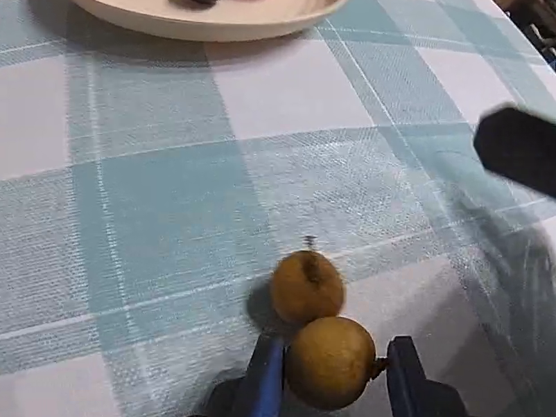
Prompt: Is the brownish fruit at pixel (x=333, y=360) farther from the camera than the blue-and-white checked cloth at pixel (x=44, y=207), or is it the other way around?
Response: The blue-and-white checked cloth.

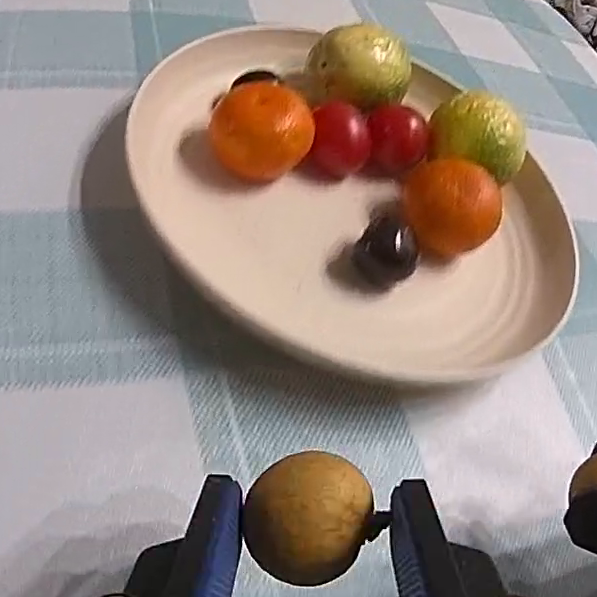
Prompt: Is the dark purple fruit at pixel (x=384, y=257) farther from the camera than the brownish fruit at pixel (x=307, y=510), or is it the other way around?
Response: The dark purple fruit.

